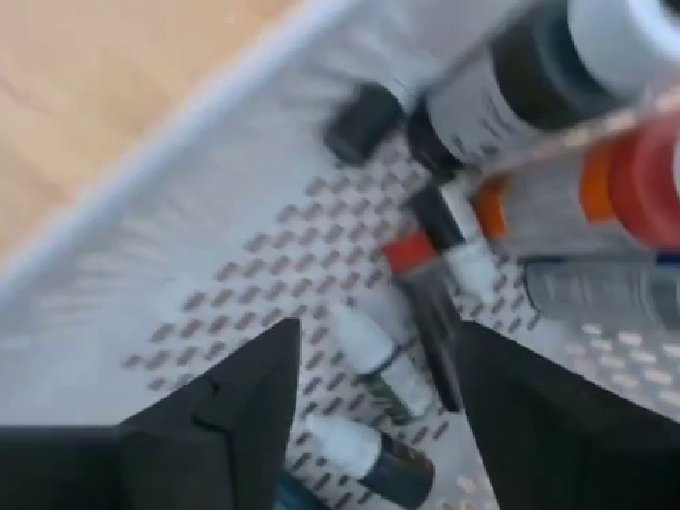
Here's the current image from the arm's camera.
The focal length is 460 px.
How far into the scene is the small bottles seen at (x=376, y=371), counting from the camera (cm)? 15.9
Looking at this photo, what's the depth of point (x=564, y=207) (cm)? 13.1
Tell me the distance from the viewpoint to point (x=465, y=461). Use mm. 175
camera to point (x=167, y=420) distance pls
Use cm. 6.0
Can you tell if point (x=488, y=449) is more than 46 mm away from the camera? yes
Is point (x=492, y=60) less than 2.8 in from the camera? no
